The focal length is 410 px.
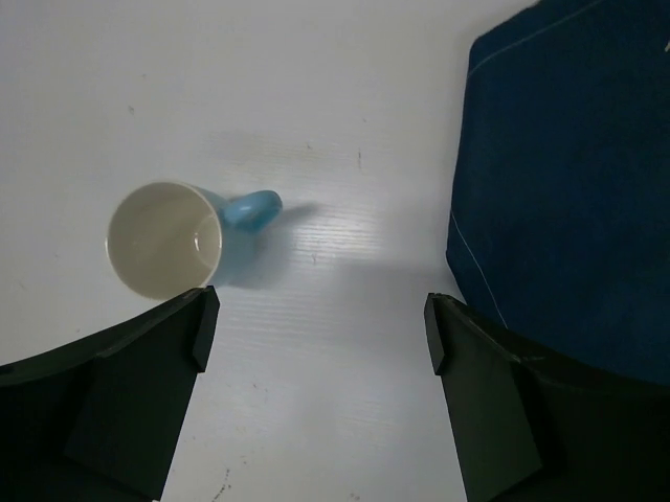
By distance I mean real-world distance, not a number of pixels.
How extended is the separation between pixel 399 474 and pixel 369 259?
0.618 ft

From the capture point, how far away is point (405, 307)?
34.7 cm

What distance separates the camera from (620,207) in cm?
31.8

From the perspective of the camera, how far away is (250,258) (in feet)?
1.177

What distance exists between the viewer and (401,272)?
0.346m

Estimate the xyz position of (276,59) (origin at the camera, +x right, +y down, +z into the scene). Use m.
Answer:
(-0.050, -0.169, 0.353)

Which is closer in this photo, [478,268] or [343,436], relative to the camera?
[478,268]

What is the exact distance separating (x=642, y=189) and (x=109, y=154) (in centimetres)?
45.4

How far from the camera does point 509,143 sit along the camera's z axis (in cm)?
32.5

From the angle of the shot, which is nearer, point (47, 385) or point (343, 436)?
point (47, 385)

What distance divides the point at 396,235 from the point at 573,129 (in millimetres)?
161

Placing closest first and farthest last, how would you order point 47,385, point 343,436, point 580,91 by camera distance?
point 47,385 → point 580,91 → point 343,436

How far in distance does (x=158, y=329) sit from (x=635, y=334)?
0.358 metres

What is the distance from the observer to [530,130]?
0.323 m

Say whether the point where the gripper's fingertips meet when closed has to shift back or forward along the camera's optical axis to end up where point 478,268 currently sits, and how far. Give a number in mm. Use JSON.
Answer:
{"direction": "forward", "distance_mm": 170}

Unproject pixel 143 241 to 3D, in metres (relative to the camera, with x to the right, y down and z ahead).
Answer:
(-0.141, -0.010, 0.302)

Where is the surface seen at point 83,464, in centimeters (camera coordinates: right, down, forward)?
(-4.9, 4.1, 7.9)

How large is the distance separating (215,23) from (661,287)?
1.409 feet

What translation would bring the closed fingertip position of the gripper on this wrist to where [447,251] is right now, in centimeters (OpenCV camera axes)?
(9.7, -1.9, 18.3)

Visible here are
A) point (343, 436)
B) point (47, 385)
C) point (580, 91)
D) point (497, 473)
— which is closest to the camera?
point (47, 385)

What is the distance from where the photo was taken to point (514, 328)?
32.6 cm

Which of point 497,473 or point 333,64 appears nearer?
point 497,473

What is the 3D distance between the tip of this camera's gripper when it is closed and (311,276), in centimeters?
20.8

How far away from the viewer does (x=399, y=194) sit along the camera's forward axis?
0.344m

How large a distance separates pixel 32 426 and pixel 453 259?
0.300m

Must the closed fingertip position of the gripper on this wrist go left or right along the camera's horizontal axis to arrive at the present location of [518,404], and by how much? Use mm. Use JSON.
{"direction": "right", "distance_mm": 41}

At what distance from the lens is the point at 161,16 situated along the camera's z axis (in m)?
0.366
